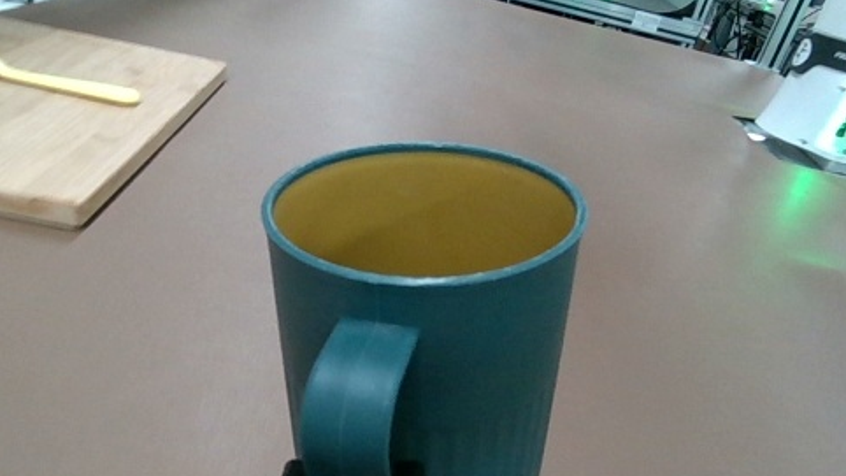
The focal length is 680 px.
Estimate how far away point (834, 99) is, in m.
0.872
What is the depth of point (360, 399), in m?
0.121
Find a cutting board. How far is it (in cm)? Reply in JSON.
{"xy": [44, 157], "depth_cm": 42.6}
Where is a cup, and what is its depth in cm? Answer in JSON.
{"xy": [422, 257], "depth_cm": 20.5}
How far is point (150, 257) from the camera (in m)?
0.385
